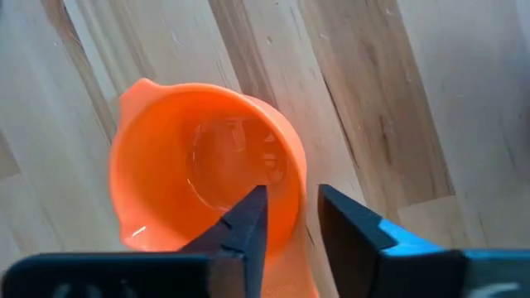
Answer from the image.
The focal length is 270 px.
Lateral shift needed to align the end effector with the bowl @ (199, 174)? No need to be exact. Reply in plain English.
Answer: The side-to-side move that centers the gripper on the bowl @ (199, 174) is 2 inches left.
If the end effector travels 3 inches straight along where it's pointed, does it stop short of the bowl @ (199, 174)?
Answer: No.
